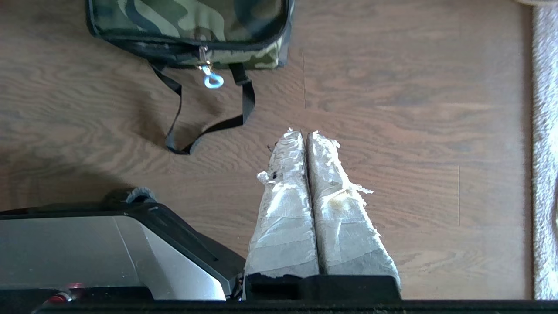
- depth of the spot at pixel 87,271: 0.383 meters.
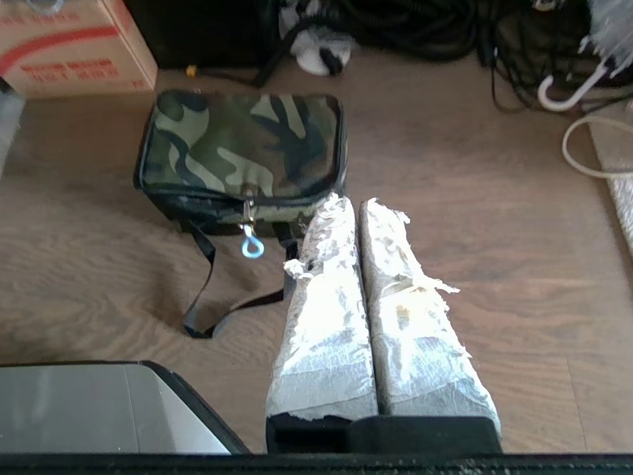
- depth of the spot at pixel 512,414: 0.644 meters.
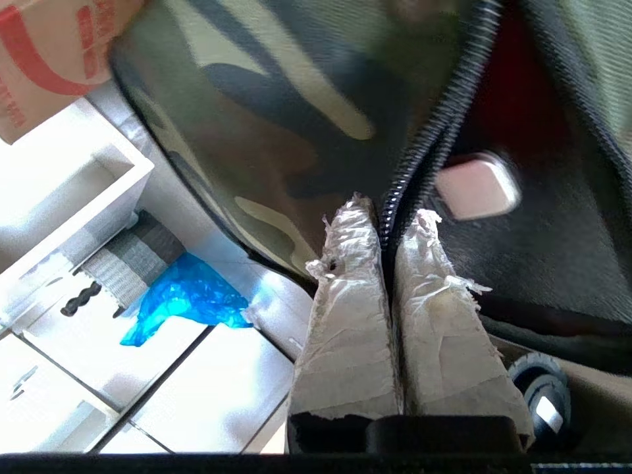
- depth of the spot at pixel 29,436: 2.763 meters.
